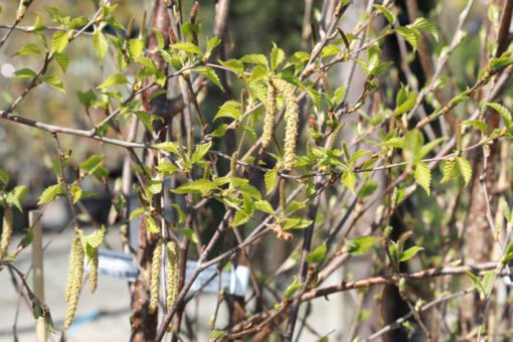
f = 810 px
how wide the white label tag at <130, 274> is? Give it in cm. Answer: 2.3 cm
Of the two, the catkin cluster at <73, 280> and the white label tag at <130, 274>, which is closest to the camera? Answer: the catkin cluster
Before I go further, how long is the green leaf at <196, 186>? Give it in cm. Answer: 2.7 cm
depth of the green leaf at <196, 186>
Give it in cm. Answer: 48.1 cm
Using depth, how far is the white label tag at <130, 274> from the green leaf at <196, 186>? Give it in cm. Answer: 19.5 cm
